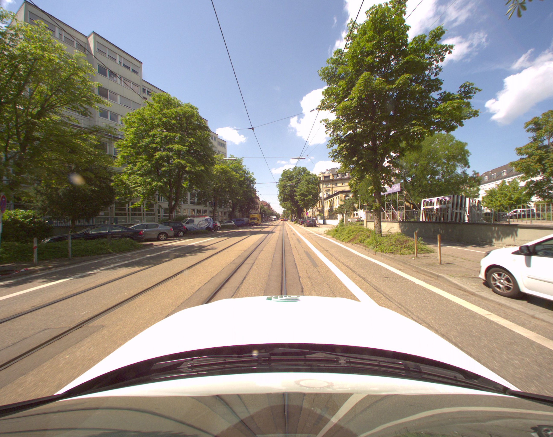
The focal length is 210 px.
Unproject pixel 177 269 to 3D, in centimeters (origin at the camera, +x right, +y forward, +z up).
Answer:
(-321, 646, -161)

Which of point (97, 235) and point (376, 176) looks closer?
point (376, 176)

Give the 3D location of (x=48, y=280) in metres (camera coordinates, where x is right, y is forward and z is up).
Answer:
(-6.39, 5.72, -1.72)

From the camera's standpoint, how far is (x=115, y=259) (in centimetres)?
865

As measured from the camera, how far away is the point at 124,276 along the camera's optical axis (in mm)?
5731

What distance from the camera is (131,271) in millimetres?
6458

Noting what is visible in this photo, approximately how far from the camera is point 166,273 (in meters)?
6.02

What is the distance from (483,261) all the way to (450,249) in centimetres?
500

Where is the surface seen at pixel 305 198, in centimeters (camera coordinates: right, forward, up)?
(494, 4070, 369)

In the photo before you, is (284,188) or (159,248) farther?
(284,188)

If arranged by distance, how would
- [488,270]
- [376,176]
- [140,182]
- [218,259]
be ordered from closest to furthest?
[488,270] → [218,259] → [376,176] → [140,182]

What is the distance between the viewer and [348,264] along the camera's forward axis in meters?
6.70

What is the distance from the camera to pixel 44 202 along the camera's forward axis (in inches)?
555

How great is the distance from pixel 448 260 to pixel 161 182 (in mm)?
20114

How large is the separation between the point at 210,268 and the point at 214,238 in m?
11.4

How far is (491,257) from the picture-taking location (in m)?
4.25

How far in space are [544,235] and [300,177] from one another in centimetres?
5767

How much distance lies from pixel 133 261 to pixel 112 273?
74.4 inches

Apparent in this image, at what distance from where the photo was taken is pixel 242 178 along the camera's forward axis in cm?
4509

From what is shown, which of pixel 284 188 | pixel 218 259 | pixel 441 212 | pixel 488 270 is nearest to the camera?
pixel 488 270

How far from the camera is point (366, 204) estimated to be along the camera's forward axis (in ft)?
132

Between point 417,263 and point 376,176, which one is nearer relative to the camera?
point 417,263

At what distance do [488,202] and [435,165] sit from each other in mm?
37758
